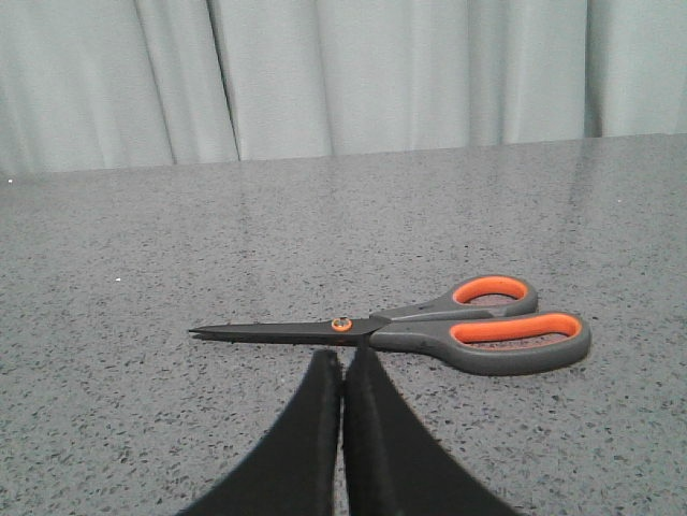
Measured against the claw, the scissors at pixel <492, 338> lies right.
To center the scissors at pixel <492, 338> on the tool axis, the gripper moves 7.6 centimetres to the right and 6.8 centimetres down.
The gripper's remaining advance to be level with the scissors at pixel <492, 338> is 13.2 centimetres.
